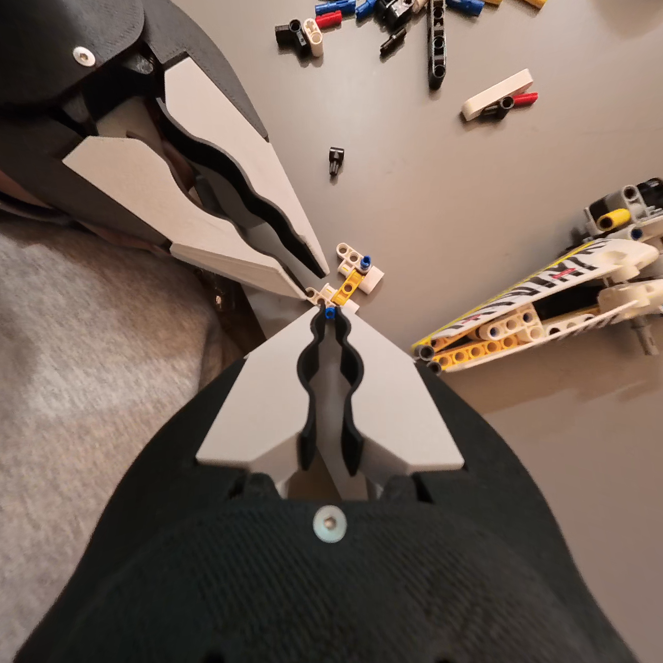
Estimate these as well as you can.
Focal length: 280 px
Does the camera see point [12, 595] from a shorter distance than point [370, 146]? Yes.
Work out how far point [315, 79] is from the camera's viewpoint. I'd say 16.8 centimeters.
Guess how far point [603, 186] is from the lens. Somewhere near 16.0 centimeters.
How far from the camera would you say point [325, 113] is? 16.9 centimeters.
Compute the norm of the vector from point [12, 595] to point [502, 15]. Looks like 34.9 centimeters.
How far into the scene is point [644, 338], counting from the camera? Estimated at 15.0 centimeters.
Estimate how far from the lens point [502, 15] is. 16.1 centimeters, roughly.
